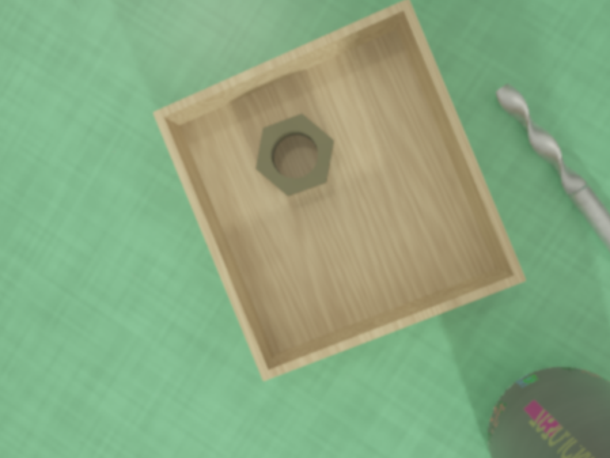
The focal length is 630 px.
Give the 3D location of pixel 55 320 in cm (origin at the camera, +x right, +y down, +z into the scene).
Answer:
(-12.5, 4.6, 30.6)

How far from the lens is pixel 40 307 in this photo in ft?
1.005

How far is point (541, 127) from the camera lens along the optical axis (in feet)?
0.962

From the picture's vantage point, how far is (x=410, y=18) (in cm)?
26.2

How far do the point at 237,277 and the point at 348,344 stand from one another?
5.8cm

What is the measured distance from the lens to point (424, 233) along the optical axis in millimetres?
294

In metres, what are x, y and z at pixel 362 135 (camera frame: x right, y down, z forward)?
(0.026, -0.043, 0.294)

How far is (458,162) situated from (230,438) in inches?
6.63

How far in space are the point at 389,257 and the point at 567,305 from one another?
0.083m

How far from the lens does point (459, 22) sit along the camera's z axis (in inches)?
11.52

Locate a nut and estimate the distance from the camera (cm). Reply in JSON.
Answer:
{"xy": [284, 132], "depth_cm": 27.8}

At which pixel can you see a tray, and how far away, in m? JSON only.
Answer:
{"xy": [375, 204], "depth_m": 0.295}

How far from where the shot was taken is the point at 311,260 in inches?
11.68

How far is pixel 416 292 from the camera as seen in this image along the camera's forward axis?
0.295 meters

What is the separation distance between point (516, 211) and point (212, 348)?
0.156 metres

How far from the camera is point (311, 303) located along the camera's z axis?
0.298 m
